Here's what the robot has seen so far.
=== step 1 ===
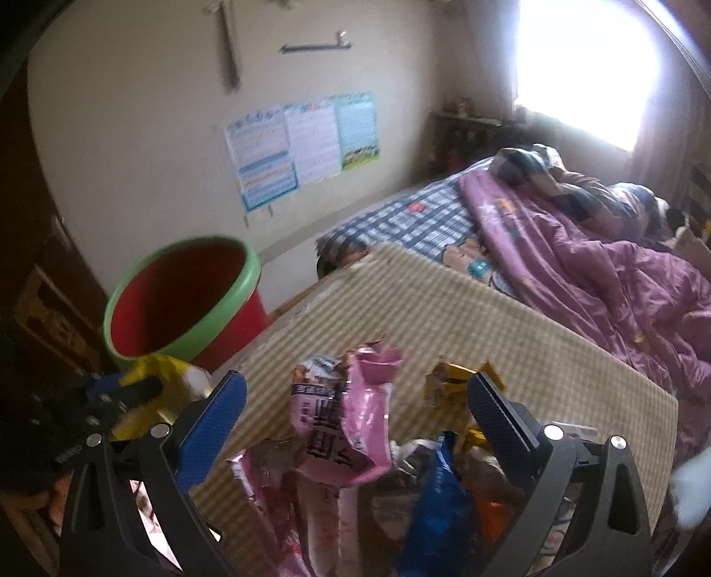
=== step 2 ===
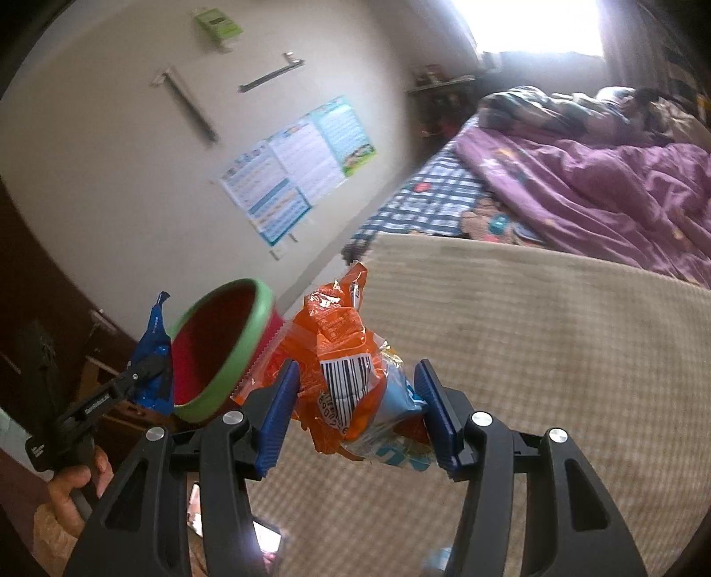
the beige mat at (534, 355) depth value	0.20 m
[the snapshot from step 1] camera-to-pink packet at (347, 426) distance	0.15 m
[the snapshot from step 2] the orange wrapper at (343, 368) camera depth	0.10 m
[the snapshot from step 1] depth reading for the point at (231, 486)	0.18 m
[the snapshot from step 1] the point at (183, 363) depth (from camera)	0.15 m
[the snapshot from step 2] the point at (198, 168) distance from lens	1.19 m
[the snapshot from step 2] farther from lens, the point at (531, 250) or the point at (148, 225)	the point at (148, 225)
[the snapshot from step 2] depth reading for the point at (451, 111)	2.10 m
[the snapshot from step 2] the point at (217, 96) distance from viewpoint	1.09 m
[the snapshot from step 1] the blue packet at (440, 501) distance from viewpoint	0.12 m
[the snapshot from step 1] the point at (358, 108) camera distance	1.62 m
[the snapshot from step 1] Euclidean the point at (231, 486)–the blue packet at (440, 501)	0.17 m
